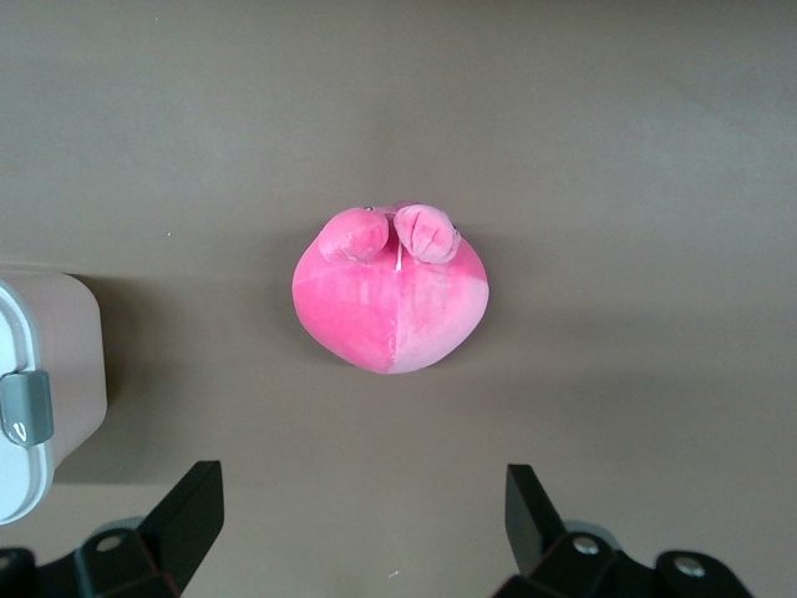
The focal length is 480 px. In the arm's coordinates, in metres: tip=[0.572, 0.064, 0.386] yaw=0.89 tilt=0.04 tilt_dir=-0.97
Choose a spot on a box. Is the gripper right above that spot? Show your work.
Box: pixel (45, 399)
Where the gripper would land: (389, 325)
Offset right in the image ≈ -0.304 m
Offset up in the image ≈ -0.063 m
Image right, in the arm's axes = (cos(yaw), sin(yaw)) = (cos(0.89), sin(0.89)) = (0.629, 0.777)
Image up, in the arm's axes = (-sin(yaw), cos(yaw)) = (-0.777, 0.629)
Move = offset right · image right + offset up · image up = -0.304 · (0.629, 0.777) + (-0.063) · (-0.777, 0.629) = (-0.142, -0.276) m
New position = tip + move = (0.572, 0.064) + (-0.142, -0.276) = (0.430, -0.212) m
Length of the move = √((-0.142)² + (-0.276)²) = 0.310 m
Lined up (within 0.02 m)? 0.310 ≥ 0.02, so no
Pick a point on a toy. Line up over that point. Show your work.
Toy: pixel (390, 295)
Where the gripper would land: (389, 325)
Offset right in the image ≈ 0.001 m
Offset up in the image ≈ 0.026 m
Image right, in the arm's axes = (cos(yaw), sin(yaw)) = (cos(0.89), sin(0.89)) = (0.629, 0.777)
Image up, in the arm's axes = (-sin(yaw), cos(yaw)) = (-0.777, 0.629)
Move = offset right · image right + offset up · image up = 0.001 · (0.629, 0.777) + 0.026 · (-0.777, 0.629) = (-0.020, 0.017) m
New position = tip + move = (0.572, 0.064) + (-0.020, 0.017) = (0.552, 0.081) m
Length of the move = √((-0.020)² + 0.017²) = 0.026 m
Lined up before the move (within 0.02 m)? 0.026 ≥ 0.02, so no
